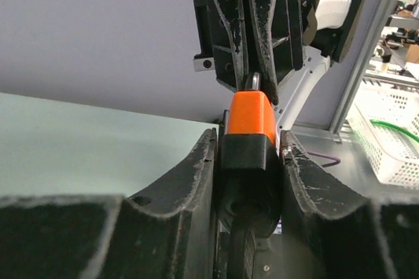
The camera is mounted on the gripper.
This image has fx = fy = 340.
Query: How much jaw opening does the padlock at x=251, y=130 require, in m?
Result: approx. 0.019 m
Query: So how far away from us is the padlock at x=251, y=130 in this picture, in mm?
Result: approx. 122 mm
